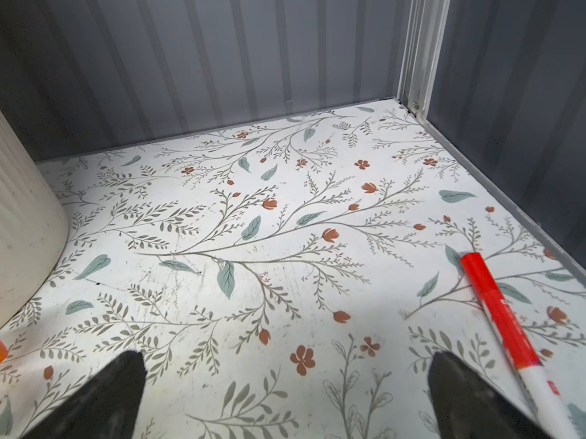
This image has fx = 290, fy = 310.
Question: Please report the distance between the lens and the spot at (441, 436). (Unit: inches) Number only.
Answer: 4.0

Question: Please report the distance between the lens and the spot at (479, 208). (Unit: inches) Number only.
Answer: 10.9

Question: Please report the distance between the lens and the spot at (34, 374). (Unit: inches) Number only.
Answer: 8.4

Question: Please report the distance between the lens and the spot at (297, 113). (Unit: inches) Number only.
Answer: 18.8

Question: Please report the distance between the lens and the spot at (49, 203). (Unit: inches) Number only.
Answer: 11.2

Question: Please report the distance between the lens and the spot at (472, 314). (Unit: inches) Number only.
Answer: 8.3

